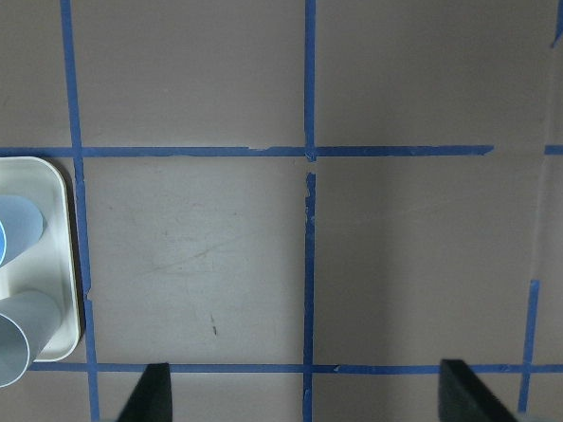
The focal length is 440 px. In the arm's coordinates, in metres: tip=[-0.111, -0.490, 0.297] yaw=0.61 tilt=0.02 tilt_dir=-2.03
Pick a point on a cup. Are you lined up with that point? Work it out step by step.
Cup: pixel (7, 332)
Going straight down, the gripper lands at: (285, 232)
Offset right in the picture ≈ -0.293 m
Offset up in the picture ≈ -0.096 m
Picture right, in the arm's axes = (cos(yaw), sin(yaw)) = (cos(0.61), sin(0.61)) = (0.820, 0.573)
Picture up, in the arm's axes = (-sin(yaw), cos(yaw)) = (-0.573, 0.820)
Move = offset right × picture right + offset up × picture up = -0.293 × (0.820, 0.573) + (-0.096) × (-0.573, 0.820) = (-0.185, -0.247) m
Goal = tip + move = (-0.111, -0.490) + (-0.185, -0.247) = (-0.296, -0.737) m
Distance to move = √((-0.185)² + (-0.247)²) = 0.309 m
Lined up (within 0.02 m)? 0.309 ≥ 0.02, so no
